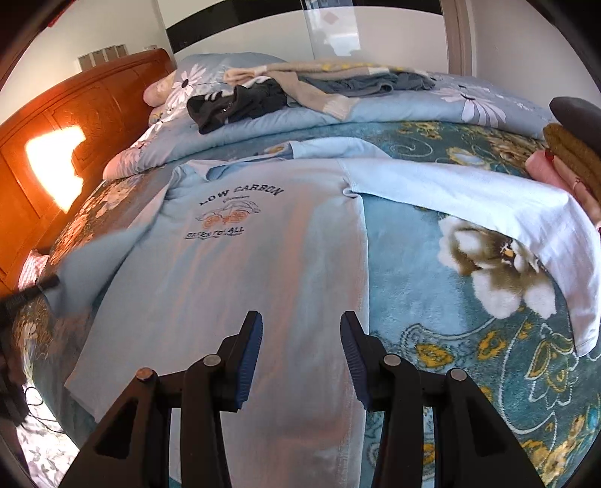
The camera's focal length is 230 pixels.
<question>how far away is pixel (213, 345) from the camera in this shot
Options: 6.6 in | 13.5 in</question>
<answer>6.6 in</answer>
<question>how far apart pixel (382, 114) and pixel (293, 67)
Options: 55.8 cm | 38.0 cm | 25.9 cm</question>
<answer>25.9 cm</answer>
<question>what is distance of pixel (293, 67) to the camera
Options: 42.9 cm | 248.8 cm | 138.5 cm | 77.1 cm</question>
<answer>42.9 cm</answer>
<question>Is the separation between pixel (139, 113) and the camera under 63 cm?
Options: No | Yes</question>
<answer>No</answer>
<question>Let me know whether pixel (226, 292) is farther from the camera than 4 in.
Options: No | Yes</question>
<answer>Yes</answer>
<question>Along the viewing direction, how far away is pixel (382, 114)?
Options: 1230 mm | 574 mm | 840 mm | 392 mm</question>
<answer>392 mm</answer>
